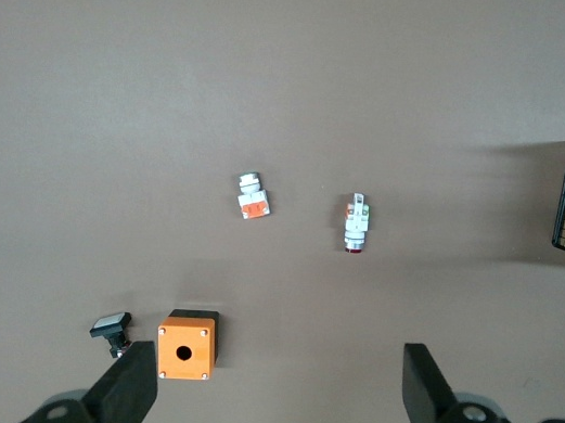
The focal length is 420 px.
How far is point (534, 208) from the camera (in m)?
0.620
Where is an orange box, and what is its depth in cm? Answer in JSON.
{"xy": [188, 334], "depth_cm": 58.0}
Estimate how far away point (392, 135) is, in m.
0.605
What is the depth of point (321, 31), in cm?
58.6
